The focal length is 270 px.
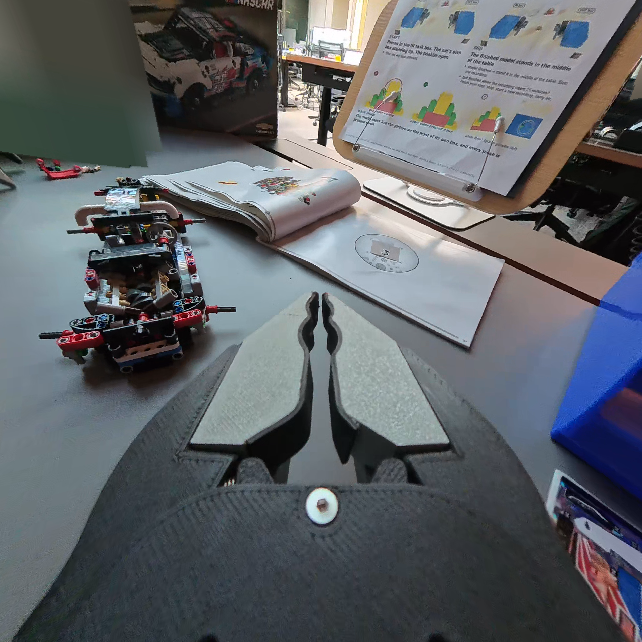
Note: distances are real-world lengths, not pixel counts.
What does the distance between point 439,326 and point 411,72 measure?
39.9cm

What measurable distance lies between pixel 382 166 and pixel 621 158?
1.278m

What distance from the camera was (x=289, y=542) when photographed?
4.5cm

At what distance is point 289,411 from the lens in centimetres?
7.2

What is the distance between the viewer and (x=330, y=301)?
0.405 ft

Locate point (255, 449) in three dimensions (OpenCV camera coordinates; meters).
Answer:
(-0.015, 0.031, 0.064)

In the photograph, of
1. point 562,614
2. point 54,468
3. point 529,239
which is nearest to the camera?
point 562,614

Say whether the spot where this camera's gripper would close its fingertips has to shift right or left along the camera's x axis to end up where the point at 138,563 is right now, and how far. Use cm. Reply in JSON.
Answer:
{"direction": "left", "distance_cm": 2.9}

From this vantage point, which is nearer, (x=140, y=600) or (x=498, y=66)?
(x=140, y=600)

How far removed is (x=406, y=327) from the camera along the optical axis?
0.859ft

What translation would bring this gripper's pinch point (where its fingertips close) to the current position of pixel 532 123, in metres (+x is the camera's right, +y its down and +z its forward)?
(0.263, -0.231, 0.182)

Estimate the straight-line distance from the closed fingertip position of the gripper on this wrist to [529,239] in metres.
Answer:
0.470

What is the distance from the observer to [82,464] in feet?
0.495

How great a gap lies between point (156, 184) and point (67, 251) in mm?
165

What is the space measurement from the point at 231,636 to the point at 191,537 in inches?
0.58

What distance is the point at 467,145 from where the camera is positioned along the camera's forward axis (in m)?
0.369

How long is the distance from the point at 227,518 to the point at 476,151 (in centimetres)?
47.0

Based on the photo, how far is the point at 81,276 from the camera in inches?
10.20

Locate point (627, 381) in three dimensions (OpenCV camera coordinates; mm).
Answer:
(160, 31, 140)

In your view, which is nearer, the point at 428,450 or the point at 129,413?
the point at 428,450

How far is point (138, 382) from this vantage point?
189 millimetres

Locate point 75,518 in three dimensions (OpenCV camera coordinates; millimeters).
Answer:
(-122, 98, 134)

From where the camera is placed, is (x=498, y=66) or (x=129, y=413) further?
(x=498, y=66)

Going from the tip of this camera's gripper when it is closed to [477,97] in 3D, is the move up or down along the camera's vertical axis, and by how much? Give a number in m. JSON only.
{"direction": "up", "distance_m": 0.286}

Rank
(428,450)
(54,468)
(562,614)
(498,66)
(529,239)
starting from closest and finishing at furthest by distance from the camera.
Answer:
1. (562,614)
2. (428,450)
3. (54,468)
4. (498,66)
5. (529,239)

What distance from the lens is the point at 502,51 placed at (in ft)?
1.127

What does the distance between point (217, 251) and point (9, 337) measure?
0.185 metres
